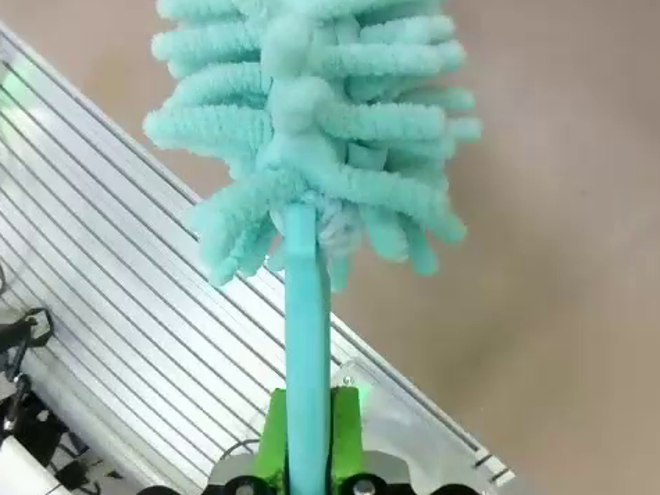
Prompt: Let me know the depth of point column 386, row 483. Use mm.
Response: 100 mm.

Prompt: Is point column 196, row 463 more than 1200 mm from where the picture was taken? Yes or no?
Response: No.

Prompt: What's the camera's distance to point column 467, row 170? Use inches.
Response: 12.2 in.

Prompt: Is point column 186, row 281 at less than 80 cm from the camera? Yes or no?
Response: Yes.

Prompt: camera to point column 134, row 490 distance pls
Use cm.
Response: 65.5 cm.

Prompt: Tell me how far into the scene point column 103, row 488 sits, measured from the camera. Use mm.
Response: 624 mm.

